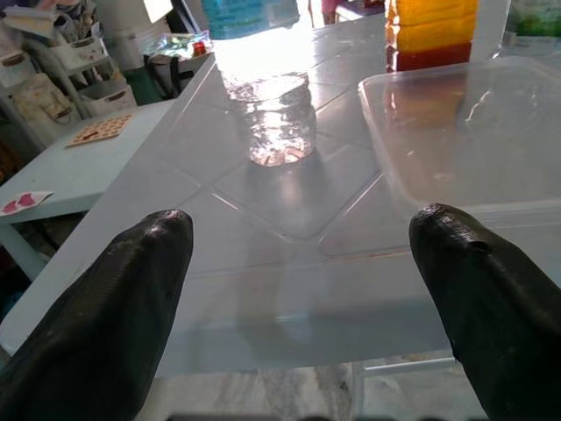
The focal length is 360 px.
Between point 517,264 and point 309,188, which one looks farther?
point 309,188

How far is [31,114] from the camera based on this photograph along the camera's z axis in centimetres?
138.8

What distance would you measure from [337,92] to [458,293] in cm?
35.5

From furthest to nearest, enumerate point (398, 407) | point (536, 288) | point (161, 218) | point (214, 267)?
point (398, 407), point (214, 267), point (161, 218), point (536, 288)

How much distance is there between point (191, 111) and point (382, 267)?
347 millimetres

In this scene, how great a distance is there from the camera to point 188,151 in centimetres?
34.1

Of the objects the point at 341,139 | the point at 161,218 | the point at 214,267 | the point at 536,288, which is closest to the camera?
the point at 536,288

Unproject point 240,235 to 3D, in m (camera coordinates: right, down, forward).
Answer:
(-0.026, 0.016, 0.220)

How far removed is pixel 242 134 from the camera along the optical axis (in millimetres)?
270

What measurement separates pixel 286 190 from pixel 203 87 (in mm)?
349

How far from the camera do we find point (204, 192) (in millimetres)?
272

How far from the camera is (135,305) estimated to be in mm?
67

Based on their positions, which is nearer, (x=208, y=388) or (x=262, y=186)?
(x=262, y=186)

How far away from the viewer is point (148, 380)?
74 millimetres

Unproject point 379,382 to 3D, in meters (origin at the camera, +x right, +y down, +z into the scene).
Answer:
(0.236, 0.418, 0.863)

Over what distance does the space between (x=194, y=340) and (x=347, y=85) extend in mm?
339

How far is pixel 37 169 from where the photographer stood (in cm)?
114.9

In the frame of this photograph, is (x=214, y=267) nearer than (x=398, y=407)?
Yes

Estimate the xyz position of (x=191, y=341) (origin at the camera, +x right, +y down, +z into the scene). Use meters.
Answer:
(-0.044, 0.064, 0.174)

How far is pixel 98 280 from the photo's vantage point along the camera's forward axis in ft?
0.213

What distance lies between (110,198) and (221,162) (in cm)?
9.5

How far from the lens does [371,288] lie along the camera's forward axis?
6.63 inches

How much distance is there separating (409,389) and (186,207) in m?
0.809
